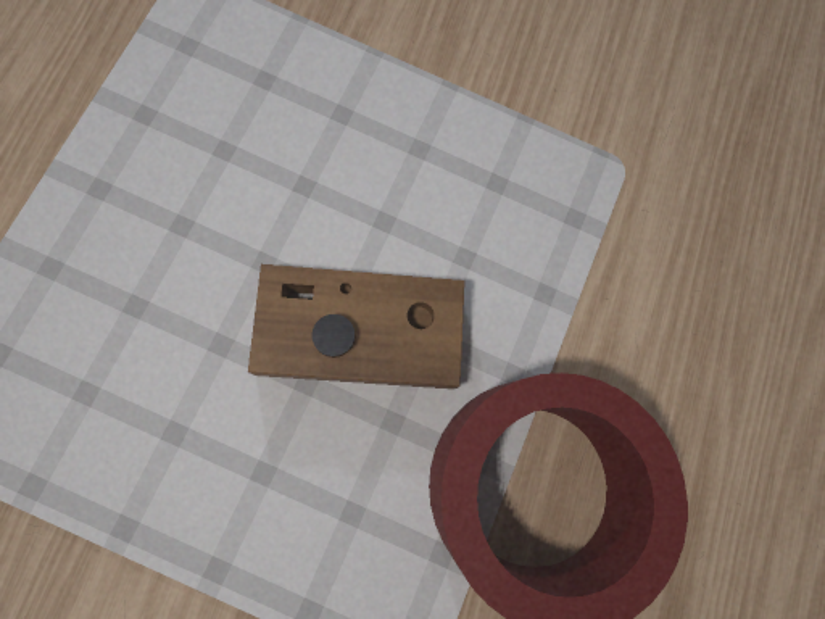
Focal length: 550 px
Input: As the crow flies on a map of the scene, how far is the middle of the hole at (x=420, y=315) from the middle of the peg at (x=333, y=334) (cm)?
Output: 4
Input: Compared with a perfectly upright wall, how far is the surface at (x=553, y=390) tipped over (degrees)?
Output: 90
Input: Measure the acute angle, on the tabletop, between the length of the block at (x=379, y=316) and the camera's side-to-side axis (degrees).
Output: 4
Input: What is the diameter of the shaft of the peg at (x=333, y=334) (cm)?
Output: 2
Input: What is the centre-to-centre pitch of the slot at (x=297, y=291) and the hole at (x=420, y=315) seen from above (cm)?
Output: 6
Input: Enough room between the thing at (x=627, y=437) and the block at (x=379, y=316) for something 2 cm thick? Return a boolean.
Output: false
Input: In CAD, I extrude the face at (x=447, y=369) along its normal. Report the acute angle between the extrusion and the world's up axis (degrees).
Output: 0
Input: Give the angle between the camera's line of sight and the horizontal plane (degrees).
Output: 78
